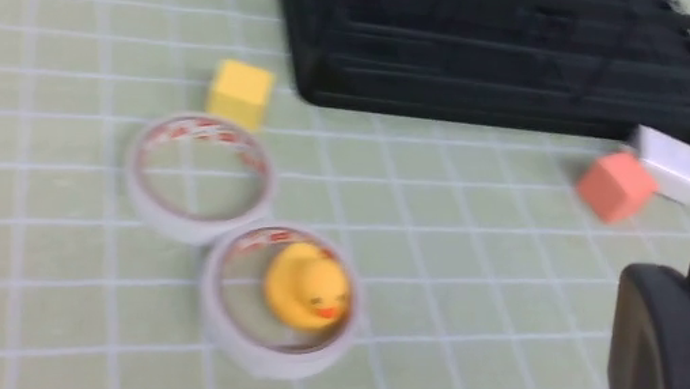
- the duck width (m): 0.052
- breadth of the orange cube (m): 0.049
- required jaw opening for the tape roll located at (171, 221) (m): 0.092
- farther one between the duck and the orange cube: orange cube
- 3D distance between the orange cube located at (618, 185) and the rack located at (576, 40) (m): 0.214
